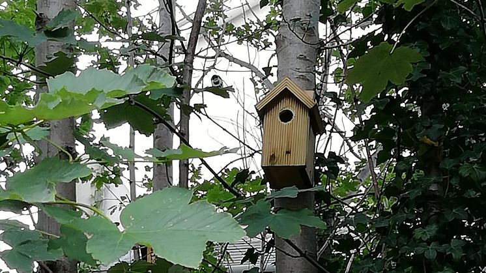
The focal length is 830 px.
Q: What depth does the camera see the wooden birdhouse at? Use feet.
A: 6.3
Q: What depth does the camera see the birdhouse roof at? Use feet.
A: 6.3
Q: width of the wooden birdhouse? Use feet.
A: 0.5
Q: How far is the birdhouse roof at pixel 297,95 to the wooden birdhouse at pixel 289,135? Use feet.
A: 0.3
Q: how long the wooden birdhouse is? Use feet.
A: 0.8
